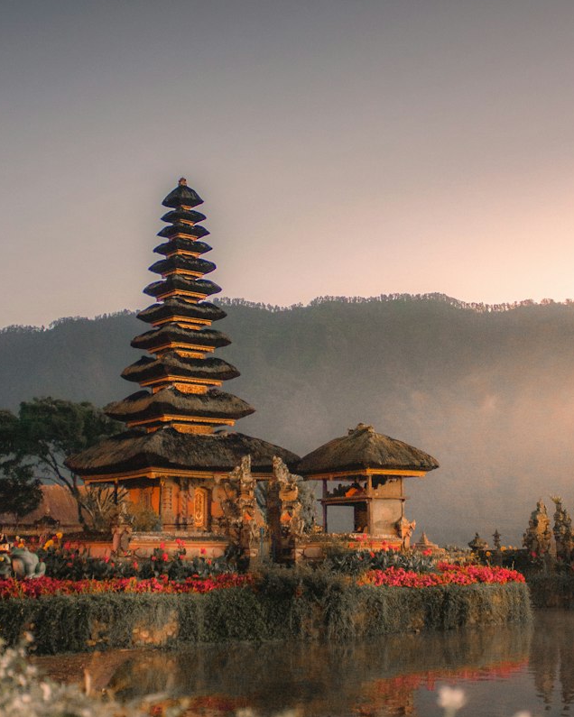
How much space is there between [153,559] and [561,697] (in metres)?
12.1

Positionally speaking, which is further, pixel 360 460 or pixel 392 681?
pixel 360 460

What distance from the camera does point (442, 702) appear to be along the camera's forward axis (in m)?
3.88

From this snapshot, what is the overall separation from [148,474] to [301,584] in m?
18.8

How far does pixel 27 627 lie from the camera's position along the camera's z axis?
54.2ft

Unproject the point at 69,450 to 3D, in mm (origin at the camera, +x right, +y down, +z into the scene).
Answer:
(-14545, 6176, 70007)

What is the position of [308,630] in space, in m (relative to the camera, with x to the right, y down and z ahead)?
(0.42, 5.45, 20.89)

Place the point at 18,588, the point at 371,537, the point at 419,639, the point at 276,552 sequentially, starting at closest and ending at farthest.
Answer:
1. the point at 18,588
2. the point at 419,639
3. the point at 276,552
4. the point at 371,537

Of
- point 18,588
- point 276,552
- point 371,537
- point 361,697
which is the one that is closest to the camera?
point 361,697

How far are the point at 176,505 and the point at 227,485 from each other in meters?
13.3

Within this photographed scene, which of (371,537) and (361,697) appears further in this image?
(371,537)

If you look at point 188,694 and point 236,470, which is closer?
point 188,694

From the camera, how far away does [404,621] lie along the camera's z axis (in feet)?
74.5

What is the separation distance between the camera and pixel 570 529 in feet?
141

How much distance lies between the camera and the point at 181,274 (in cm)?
4609

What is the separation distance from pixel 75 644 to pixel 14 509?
2123 inches

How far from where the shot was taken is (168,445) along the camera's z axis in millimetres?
39095

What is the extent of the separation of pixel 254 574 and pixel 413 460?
16.3 meters

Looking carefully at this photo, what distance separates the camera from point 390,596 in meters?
22.2

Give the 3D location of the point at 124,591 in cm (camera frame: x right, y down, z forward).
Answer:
(-294, 422, 1898)

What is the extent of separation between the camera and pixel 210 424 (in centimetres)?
4238

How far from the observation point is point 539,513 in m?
39.2

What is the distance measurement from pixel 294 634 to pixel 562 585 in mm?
17486
